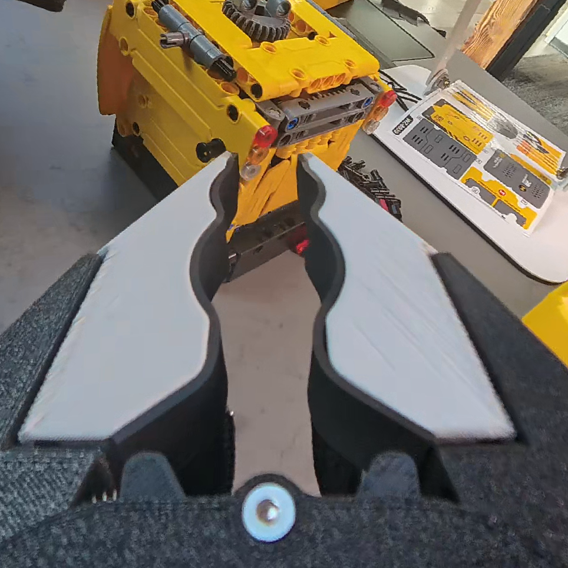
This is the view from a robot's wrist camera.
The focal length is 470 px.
**What's the camera's distance to pixel (27, 317) (meters)? Leave out the unit.**
0.081

**What distance separates pixel (2, 22) from the camera (meters)? Leave out the unit.**
0.274

**I'd like the distance from the camera to pixel (249, 453). Give it in meters. Leave out the unit.**
0.192

**Can you tell how much farther the camera is from pixel (132, 271) than from pixel (445, 455) (meters)? Leave out the unit.**
0.024

**Tell me how far into the scene pixel (236, 328) sits, measured from the camera. Give it in meters. Leave out the unit.**
0.219

**please estimate depth for pixel (555, 513)
Give it in meters. Leave out the unit.**
0.062

**Checking: how far is pixel (27, 317) from pixel (555, 513) (meters)? Leave out the unit.**
0.080

